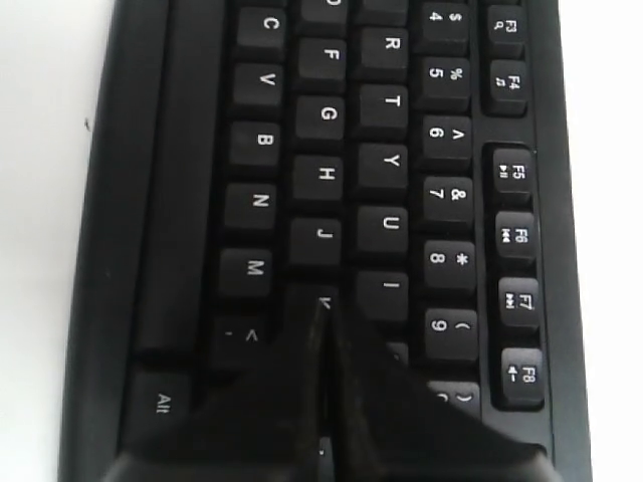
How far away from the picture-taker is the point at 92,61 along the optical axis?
0.171 m

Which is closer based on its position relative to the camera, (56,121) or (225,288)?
(225,288)

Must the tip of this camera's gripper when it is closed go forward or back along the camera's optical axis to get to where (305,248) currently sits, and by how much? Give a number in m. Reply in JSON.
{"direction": "forward", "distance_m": 0.020}

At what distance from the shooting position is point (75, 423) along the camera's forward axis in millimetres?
135

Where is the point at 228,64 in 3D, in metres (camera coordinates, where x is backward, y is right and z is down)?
(-0.154, -0.029, -0.048)

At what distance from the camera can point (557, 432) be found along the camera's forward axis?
13.5cm

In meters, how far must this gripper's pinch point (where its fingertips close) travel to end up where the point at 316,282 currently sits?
0.026

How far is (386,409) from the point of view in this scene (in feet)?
0.225

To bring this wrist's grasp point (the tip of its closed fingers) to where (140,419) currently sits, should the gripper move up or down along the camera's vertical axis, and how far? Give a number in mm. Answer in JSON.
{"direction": "down", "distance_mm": 18}

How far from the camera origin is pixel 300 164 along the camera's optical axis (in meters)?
0.146

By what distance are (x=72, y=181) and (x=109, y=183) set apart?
0.023 m

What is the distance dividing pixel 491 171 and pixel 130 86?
0.371ft

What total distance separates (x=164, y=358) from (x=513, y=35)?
0.142 m

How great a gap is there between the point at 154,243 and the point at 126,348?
30mm

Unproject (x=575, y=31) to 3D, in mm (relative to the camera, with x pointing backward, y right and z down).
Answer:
(-183, 93, -69)

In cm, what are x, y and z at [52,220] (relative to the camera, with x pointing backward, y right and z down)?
(-16.0, -8.6, 0.0)

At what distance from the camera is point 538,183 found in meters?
0.150

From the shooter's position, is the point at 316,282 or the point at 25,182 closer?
the point at 316,282

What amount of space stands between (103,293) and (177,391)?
35mm

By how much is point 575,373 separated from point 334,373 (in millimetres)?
81

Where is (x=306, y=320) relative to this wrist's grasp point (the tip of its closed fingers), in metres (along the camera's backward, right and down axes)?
(0.019, -0.004, -0.013)

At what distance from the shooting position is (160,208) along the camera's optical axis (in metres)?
0.144

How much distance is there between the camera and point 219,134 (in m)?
0.149

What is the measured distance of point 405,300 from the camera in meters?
0.138

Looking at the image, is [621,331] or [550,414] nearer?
[550,414]
